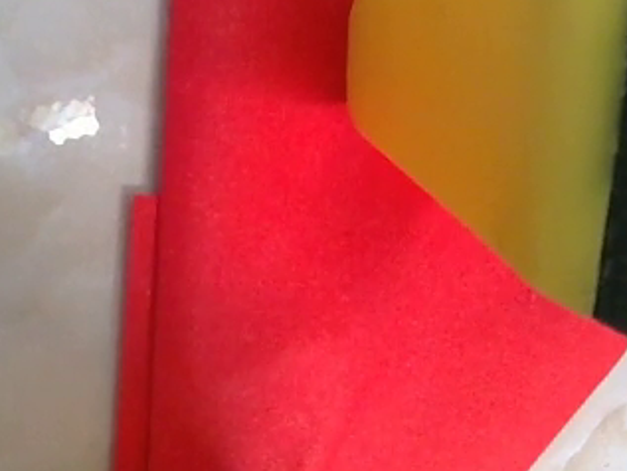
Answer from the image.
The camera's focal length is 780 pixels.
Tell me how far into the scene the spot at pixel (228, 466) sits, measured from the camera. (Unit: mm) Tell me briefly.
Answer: The spot at pixel (228, 466) has a depth from the camera of 89mm.
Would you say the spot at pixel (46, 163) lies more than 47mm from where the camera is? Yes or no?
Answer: yes
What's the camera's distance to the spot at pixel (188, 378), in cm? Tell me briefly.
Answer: The z-distance from the camera to the spot at pixel (188, 378) is 8.5cm.
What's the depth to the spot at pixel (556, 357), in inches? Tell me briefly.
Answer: The spot at pixel (556, 357) appears at a camera distance of 4.9in.
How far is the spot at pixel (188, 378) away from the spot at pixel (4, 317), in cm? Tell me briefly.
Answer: The distance separating the spot at pixel (188, 378) and the spot at pixel (4, 317) is roughly 2.1cm.
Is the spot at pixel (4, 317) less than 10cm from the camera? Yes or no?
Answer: yes
